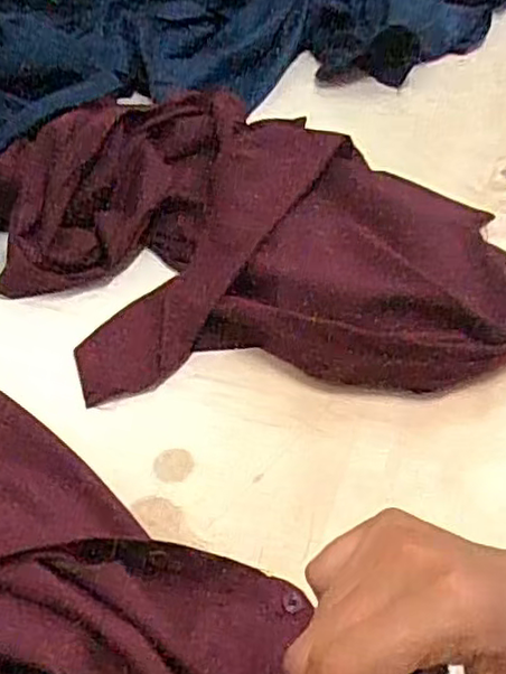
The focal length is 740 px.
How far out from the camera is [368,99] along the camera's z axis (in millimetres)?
907

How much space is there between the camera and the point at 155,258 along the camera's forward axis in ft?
2.241

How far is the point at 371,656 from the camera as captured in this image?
0.711 ft

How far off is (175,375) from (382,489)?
7.16 inches

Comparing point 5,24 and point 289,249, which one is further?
point 5,24

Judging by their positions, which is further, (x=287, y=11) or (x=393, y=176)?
(x=287, y=11)

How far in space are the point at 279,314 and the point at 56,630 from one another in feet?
0.947

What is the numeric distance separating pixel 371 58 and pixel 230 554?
85.9 centimetres

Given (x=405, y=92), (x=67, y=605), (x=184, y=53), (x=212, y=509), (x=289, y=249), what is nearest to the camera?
(x=67, y=605)

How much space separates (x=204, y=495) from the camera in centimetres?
47.9

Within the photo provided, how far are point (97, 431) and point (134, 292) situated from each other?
0.507ft

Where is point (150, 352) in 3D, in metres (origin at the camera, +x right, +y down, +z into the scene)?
(-0.083, 0.012, 0.594)

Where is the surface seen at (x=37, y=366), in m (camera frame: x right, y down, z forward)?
(-0.173, 0.024, 0.584)

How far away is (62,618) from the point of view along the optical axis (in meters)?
0.351

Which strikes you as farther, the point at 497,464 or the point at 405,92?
the point at 405,92

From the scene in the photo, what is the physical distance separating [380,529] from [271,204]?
1.519 ft

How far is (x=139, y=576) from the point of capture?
38.3cm

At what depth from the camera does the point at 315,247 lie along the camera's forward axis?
584 millimetres

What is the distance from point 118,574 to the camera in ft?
1.236

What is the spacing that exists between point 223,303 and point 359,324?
11.2 cm

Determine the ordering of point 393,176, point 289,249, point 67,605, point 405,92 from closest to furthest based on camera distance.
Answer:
point 67,605
point 289,249
point 393,176
point 405,92

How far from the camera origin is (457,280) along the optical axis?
567 millimetres

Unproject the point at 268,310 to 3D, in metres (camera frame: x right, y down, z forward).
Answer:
(0.011, -0.020, 0.565)
